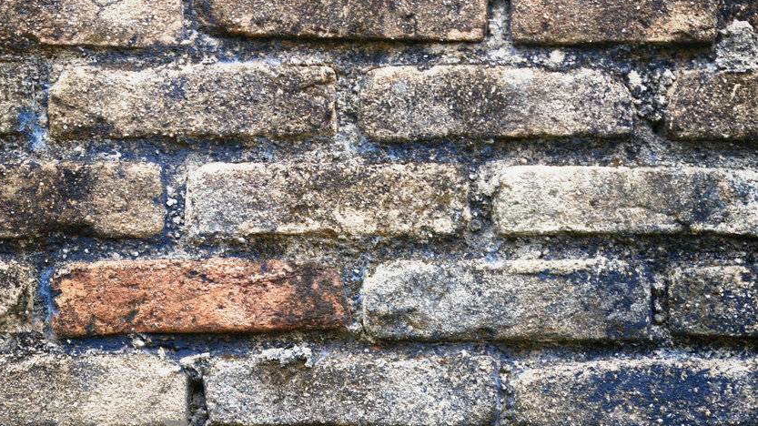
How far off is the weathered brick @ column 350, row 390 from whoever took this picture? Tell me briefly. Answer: Depth: 1153 millimeters.
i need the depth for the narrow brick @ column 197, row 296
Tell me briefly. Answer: Around 1155 millimeters.
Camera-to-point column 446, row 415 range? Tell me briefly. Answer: Maybe 1154 millimeters.
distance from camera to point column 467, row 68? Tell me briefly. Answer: It's 1158 millimeters away.
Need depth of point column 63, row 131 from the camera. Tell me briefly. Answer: Estimated at 1163 millimeters.
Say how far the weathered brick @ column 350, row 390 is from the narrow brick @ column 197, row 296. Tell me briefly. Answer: The distance is about 130 millimeters.
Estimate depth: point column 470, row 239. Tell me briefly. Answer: It's 1165 millimeters away.
